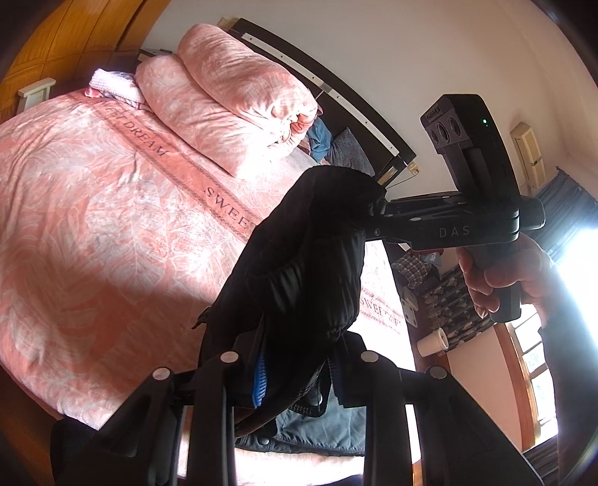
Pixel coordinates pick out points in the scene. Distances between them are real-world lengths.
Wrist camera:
The vector from the point at column 131, row 298 to the point at column 416, row 177 has a length of 7.4ft.
The picture puts the point at column 131, row 298 at a depth of 1.0ft.
Between the point at column 357, row 95 and the point at column 178, row 311, the greater distance from the camera belongs to the point at column 357, row 95.
The point at column 307, row 153 appears at a camera distance of 4.6ft.
Of the point at column 322, row 72 and the point at column 416, row 177, the one with the larger depth is the point at column 416, row 177.
From the lens, the point at column 433, row 150 is about 5.6ft away.
